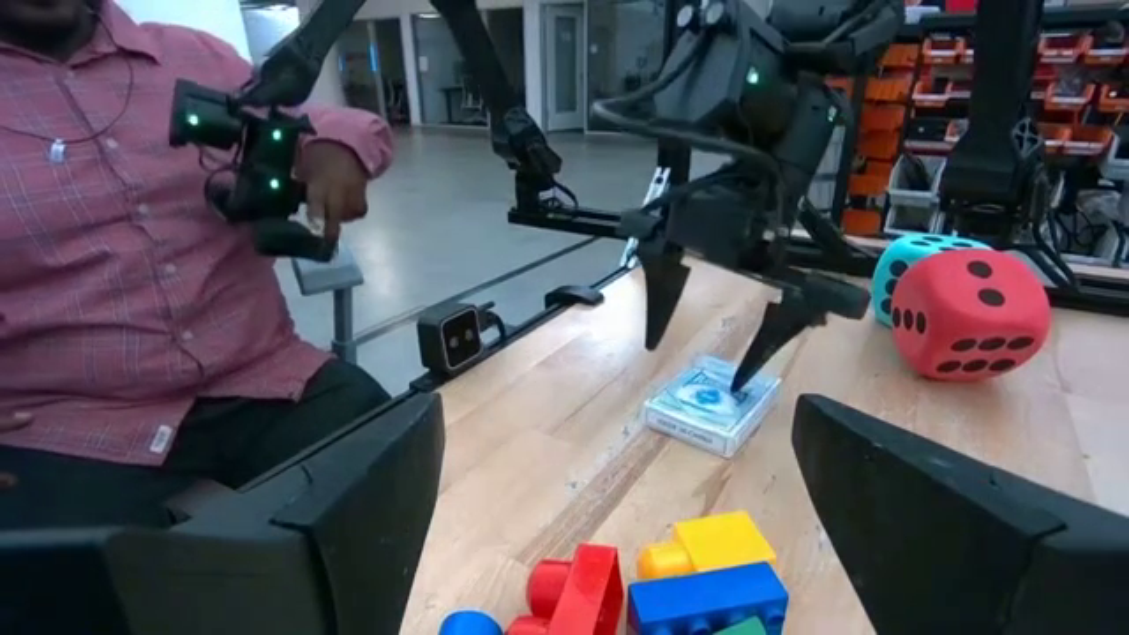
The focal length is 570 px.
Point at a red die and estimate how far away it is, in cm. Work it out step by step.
Position in the image: (971, 314)
Endpoints: (971, 251), (971, 380)
Apparent size = 380 - 251 = 129 px
True size ≈ 9.8 cm
Distance from the camera = focal length · true size / apparent size = 570 · 9.8 / 129 = 43.3 cm
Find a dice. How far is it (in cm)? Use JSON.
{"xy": [914, 246], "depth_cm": 48.9}
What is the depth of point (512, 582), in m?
0.278
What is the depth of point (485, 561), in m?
0.290
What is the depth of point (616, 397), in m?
0.435
